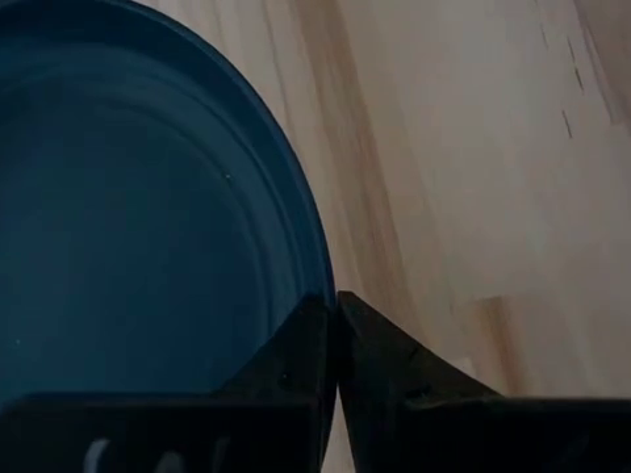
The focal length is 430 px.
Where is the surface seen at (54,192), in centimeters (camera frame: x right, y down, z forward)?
(-9.1, -1.5, 14.5)

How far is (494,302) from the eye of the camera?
215mm

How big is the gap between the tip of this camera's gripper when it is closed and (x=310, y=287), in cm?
1.3

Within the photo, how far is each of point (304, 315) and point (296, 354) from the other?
0.70 inches

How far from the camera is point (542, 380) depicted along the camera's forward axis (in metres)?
0.202

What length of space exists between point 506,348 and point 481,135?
4.25 inches

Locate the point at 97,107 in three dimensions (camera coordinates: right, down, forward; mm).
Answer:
(-75, -44, 143)

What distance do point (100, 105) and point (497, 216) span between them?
18.4 cm

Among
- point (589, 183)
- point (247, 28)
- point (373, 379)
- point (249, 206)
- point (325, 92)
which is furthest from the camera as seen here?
point (247, 28)

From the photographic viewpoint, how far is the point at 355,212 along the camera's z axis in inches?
9.89

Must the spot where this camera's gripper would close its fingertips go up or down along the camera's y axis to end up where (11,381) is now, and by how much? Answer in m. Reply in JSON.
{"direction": "down", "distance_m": 0.032}

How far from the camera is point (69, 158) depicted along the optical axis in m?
0.144

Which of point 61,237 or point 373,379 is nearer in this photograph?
point 373,379

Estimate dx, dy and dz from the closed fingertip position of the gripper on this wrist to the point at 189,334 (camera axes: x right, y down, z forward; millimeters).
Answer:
(-46, 11, 27)

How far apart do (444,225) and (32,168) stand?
18.9cm

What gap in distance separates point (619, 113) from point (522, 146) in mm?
41

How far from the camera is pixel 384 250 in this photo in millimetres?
242

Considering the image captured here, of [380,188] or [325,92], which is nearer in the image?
[380,188]

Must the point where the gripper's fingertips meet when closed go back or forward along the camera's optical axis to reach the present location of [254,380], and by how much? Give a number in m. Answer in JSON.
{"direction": "back", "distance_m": 0.047}

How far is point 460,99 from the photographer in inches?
9.08

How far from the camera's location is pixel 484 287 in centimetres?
21.7

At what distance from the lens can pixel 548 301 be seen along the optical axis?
204 mm

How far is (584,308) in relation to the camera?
0.198m

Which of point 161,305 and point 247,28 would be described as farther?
point 247,28

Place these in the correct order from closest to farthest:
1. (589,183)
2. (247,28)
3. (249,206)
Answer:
(249,206)
(589,183)
(247,28)

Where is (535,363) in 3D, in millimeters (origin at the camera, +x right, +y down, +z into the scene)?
(104, 60, 204)
